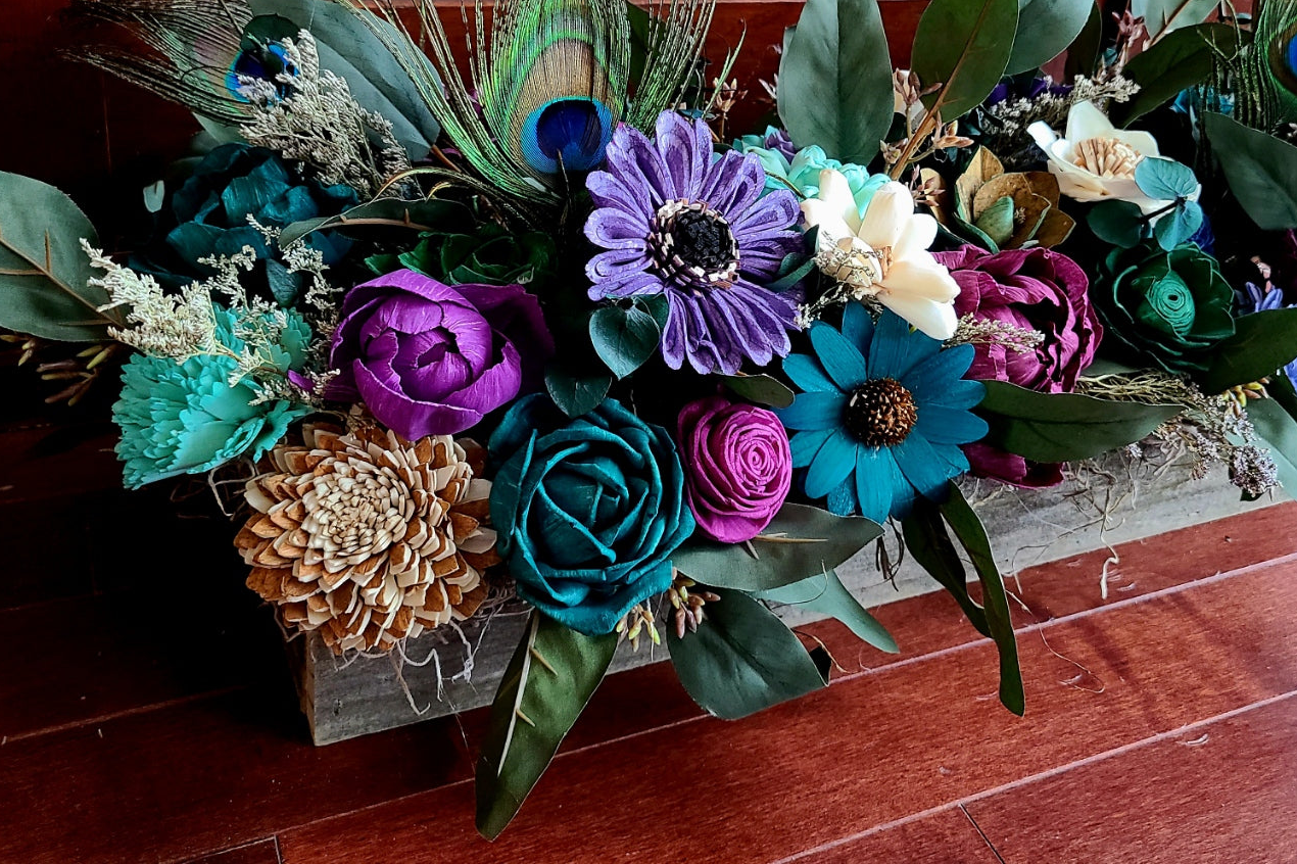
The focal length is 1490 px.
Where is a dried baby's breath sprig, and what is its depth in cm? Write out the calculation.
Position in the image: (322, 123)
Edge pixels: (246, 78), (391, 178)
Span in pixels = √((391 − 246)² + (178 − 78)²) = 176 px
True span ≈ 6.3 cm
Depth = focal length × true span ÷ span in pixels = 1490 × 6.3 ÷ 176 = 53.3 cm
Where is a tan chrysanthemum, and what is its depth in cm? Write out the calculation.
Position in the image: (371, 535)
Edge pixels: (234, 542), (493, 531)
Span in pixels = √((493 − 234)² + (542 − 531)²) = 259 px
True span ≈ 8.4 cm
Depth = focal length × true span ÷ span in pixels = 1490 × 8.4 ÷ 259 = 48.3 cm
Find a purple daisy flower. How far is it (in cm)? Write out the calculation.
Position in the image: (694, 244)
Edge pixels: (625, 125), (761, 364)
Span in pixels = √((761 − 625)² + (364 − 125)²) = 275 px
True span ≈ 9.3 cm
Depth = focal length × true span ÷ span in pixels = 1490 × 9.3 ÷ 275 = 50.4 cm
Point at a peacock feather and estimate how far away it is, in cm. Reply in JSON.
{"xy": [545, 27], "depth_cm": 51.8}
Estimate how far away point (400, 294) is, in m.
0.476
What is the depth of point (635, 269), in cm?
49.4
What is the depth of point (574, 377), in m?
0.501
